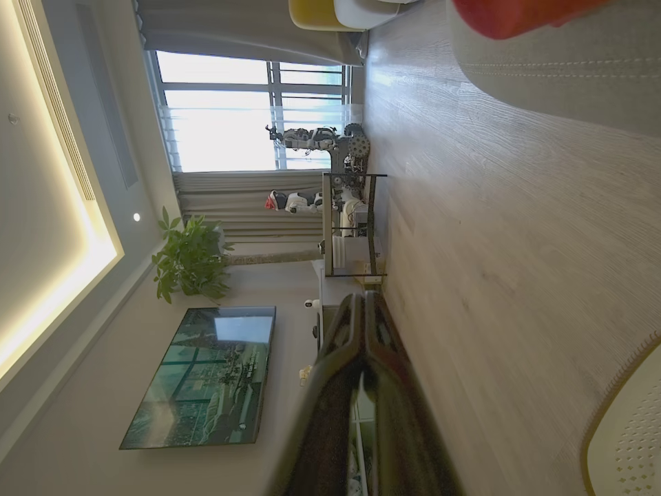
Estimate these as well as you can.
**Question:** In terms of depth, which comes first from the camera: the green plant at (191, 255) or the surface at (387, 38)?
**Answer:** the surface at (387, 38)

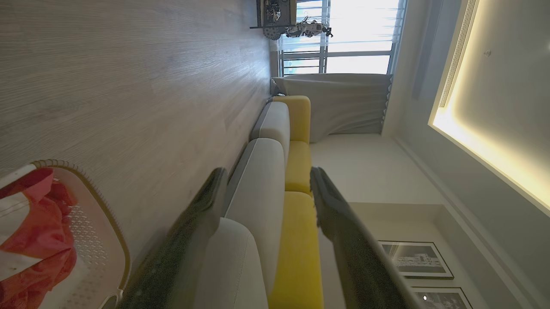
**Question:** In terms of depth, which comes first from the camera: the surface at (410, 12) or the surface at (478, 183)?
**Answer:** the surface at (478, 183)

